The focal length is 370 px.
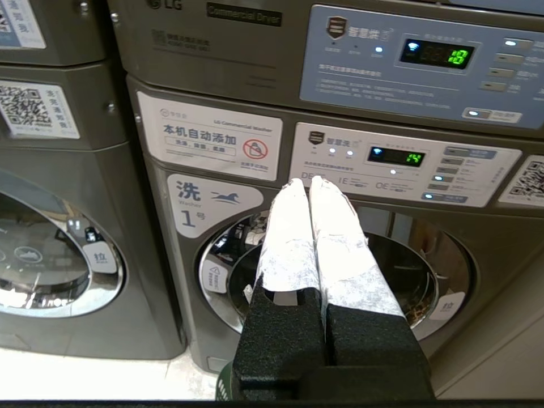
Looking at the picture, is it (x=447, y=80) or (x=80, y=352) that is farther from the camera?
(x=80, y=352)

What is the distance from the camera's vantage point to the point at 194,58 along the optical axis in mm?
407

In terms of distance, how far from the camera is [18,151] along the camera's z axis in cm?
55.7

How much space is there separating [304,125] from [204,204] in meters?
0.218

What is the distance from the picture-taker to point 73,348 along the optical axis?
3.625 feet

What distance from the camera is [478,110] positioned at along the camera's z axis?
408 mm

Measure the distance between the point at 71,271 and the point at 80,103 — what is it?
0.447m

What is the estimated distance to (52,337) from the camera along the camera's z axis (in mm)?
1052

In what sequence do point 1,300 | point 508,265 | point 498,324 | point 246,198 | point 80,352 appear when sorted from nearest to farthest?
point 246,198, point 508,265, point 498,324, point 1,300, point 80,352

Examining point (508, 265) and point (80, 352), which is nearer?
point (508, 265)

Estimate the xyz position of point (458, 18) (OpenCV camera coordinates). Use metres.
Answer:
(0.175, -0.174, 0.342)

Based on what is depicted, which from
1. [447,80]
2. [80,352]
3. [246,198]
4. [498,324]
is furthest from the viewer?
[80,352]

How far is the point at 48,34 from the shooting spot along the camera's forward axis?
0.431m

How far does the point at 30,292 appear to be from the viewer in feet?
2.870

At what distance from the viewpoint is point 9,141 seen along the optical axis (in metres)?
0.544

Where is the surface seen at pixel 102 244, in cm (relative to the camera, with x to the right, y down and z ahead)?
(-33.0, 7.9, 72.3)

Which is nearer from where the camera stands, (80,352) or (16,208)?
(16,208)

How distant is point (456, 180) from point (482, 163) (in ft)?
0.123

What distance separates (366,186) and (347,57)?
0.605ft

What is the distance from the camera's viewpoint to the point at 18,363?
114.0cm

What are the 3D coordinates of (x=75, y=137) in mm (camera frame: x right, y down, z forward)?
(-285, -96, 539)

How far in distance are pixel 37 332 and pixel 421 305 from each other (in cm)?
101.0

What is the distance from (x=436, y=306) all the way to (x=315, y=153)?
461 mm
